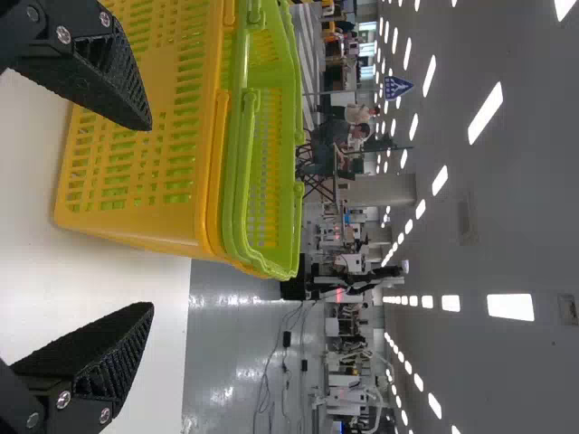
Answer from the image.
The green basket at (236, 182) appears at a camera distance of 0.29 metres.
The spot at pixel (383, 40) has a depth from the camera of 8.16 metres.
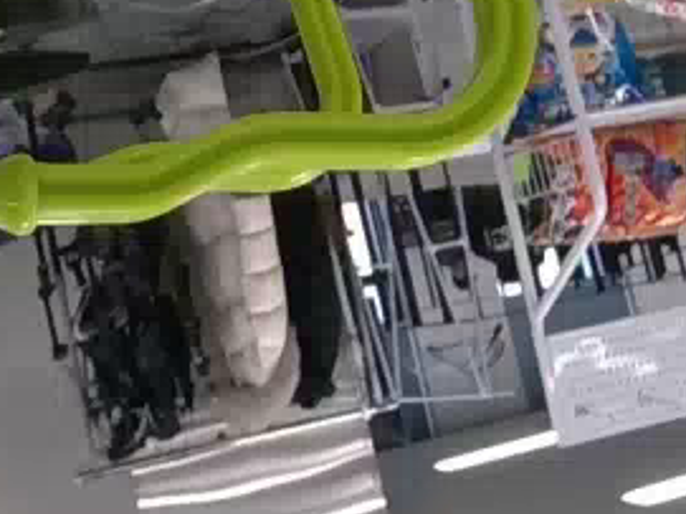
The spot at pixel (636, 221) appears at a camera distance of 1.92 metres.
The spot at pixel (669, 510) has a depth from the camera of 6.14 metres.
